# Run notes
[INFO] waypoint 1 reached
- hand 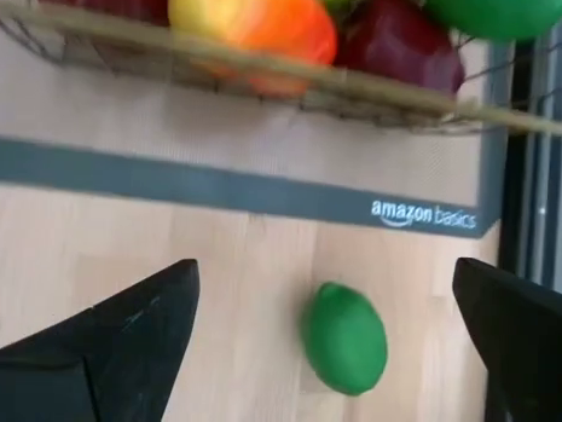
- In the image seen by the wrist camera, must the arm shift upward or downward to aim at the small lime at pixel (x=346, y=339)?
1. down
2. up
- 1.
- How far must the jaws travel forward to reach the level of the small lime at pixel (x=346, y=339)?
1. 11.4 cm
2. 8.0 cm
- 2.
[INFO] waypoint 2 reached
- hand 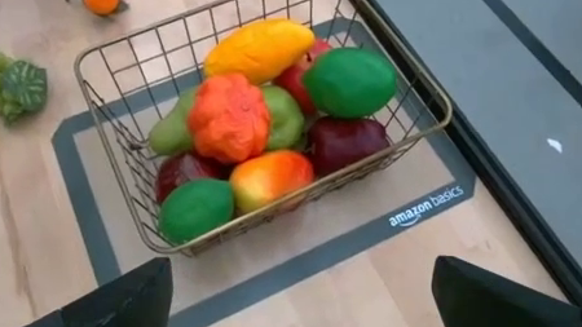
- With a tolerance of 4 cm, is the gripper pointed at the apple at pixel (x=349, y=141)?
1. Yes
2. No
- 2.
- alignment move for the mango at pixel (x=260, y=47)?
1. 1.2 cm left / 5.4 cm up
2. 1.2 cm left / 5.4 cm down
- 1.
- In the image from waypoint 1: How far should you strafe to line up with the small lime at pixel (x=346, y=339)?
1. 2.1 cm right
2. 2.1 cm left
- 1.
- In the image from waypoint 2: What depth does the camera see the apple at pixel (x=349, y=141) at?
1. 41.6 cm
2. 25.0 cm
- 1.
